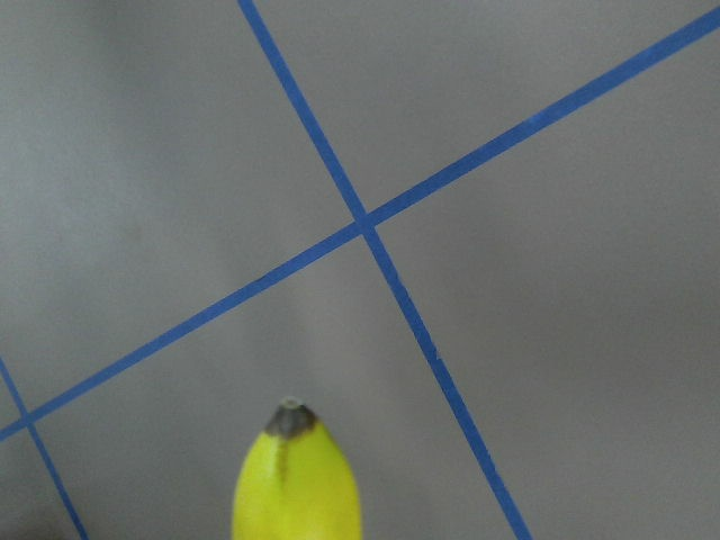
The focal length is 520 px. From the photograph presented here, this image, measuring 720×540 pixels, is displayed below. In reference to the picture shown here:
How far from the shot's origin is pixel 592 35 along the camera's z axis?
297mm

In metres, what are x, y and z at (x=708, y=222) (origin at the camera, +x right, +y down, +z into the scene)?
(0.195, -0.026, 0.290)

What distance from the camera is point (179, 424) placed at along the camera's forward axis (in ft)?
1.447

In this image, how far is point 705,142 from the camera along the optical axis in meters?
0.285

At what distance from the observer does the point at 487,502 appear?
35.7cm

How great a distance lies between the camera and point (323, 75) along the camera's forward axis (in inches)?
13.97

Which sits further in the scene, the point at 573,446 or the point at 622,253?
the point at 573,446

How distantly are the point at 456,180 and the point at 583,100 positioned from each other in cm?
8.6

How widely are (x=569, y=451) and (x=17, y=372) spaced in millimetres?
496

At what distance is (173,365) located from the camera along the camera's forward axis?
0.434 m

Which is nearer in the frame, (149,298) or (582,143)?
(582,143)

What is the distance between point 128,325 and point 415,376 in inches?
9.93

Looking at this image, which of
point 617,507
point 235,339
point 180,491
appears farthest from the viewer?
point 180,491

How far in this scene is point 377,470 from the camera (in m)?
0.382

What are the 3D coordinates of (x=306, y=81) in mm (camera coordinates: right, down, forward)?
(-37, -129, 360)

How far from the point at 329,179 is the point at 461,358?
6.03 inches

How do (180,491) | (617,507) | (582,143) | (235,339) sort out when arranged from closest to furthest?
(582,143)
(617,507)
(235,339)
(180,491)

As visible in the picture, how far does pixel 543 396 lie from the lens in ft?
1.096

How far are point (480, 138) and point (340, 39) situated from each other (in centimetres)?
11.6

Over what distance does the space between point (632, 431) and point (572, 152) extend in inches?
6.88

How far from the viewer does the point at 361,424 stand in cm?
38.2

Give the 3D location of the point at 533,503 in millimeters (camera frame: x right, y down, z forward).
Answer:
(116, 157, 346)
